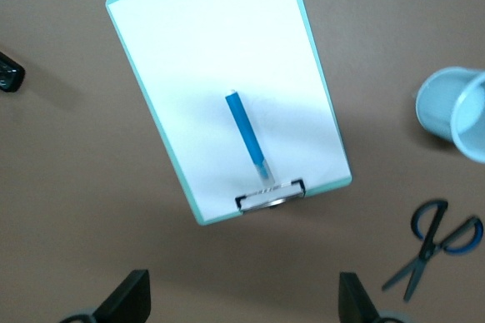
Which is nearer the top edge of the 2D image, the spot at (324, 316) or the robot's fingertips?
the robot's fingertips

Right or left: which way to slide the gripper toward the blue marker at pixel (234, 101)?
left

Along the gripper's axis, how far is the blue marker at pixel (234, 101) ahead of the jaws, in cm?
about 24.2 centimeters

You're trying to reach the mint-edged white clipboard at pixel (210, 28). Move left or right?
left

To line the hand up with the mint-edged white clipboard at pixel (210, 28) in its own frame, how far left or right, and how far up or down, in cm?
left by 5.6 centimeters and up by 19.3 centimeters

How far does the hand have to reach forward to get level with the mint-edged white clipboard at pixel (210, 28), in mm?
about 243 millimeters

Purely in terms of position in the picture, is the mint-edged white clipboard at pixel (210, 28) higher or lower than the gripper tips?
higher

